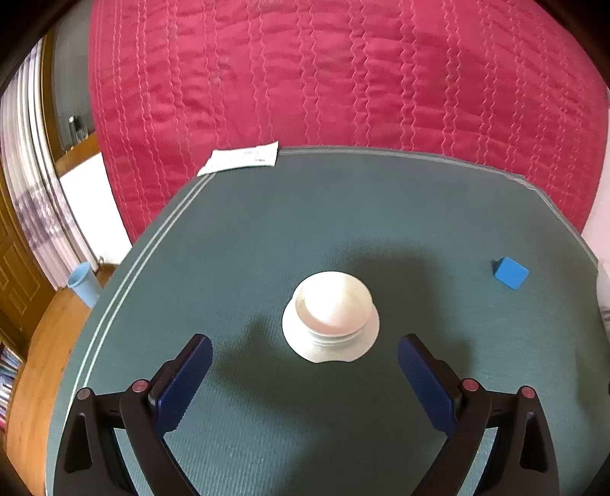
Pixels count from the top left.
closer one (the spot at pixel 453,440, the spot at pixel 220,345):
The spot at pixel 453,440.
depth diff the spot at pixel 429,166 - the spot at pixel 257,309:
7.3 inches.
farther of the spot at pixel 416,422 and the spot at pixel 212,297:
The spot at pixel 212,297.
the spot at pixel 416,422 → the spot at pixel 212,297 length:
6.7 inches.
distance from the spot at pixel 453,440 to the spot at pixel 429,166:
16.9 inches.
